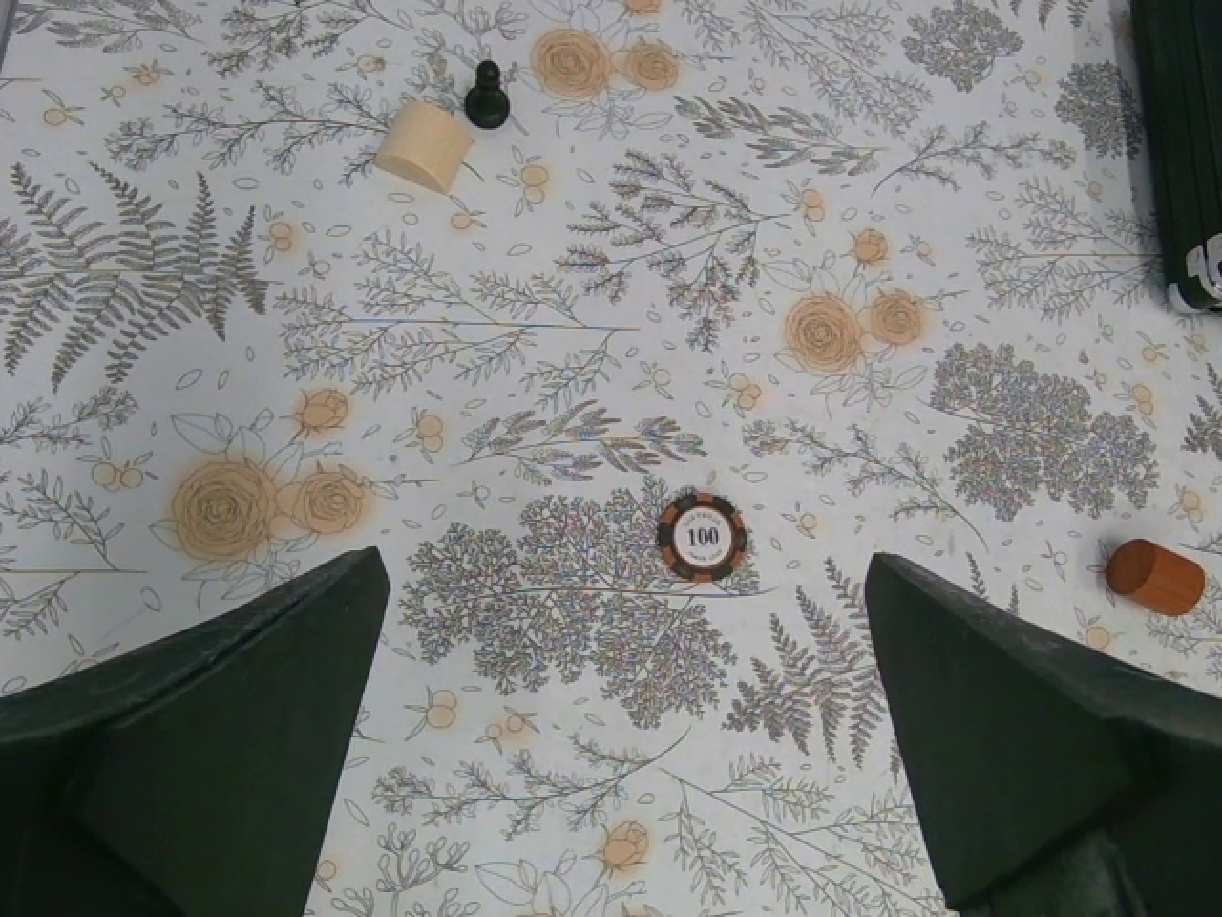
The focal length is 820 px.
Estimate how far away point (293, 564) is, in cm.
33.2
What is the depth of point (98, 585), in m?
0.317
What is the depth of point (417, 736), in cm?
32.8
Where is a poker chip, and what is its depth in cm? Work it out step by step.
Location: (699, 524)
Opposite edges: (657, 537), (745, 537)
Apparent size = 745 - 657 = 88 px
Physical size: about 4.0 cm
Distance from the camera = focal length * physical size / apparent size = 820 * 4.0 / 88 = 37.3 cm
